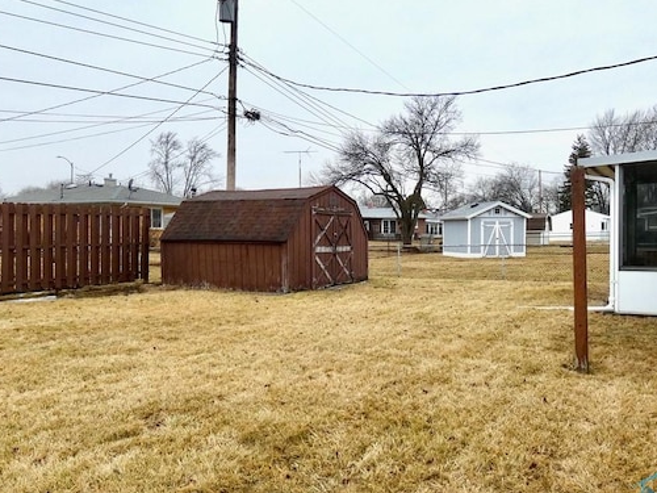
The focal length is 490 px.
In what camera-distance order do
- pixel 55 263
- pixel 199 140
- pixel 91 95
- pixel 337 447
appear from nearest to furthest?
pixel 337 447
pixel 55 263
pixel 91 95
pixel 199 140

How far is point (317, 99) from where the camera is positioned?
18910 millimetres

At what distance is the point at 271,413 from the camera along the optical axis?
3.49 metres

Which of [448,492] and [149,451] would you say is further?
[149,451]

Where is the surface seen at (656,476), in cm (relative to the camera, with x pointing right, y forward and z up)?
(172, 243, -120)

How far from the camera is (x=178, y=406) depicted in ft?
12.1

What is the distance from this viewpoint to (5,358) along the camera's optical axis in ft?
17.1

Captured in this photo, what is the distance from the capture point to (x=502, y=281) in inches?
489

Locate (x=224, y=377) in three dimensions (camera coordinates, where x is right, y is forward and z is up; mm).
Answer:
(-922, 4402, -1169)

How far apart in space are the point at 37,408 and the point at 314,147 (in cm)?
2900

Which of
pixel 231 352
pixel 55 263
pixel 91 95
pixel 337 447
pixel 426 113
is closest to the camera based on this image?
pixel 337 447

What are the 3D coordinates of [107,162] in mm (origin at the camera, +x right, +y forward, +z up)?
(-14396, 32987, 5496)

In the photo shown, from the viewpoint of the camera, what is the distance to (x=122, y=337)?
20.7 feet

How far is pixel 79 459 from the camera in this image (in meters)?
2.84

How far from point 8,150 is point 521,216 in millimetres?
29477

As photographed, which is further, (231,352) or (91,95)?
(91,95)

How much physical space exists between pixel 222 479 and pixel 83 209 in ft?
34.1

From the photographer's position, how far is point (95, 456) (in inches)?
113

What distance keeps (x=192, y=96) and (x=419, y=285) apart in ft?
35.7

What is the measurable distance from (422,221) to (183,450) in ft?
166

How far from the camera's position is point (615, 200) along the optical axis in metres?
6.96

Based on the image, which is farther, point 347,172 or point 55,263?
point 347,172

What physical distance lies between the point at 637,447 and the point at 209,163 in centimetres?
5115
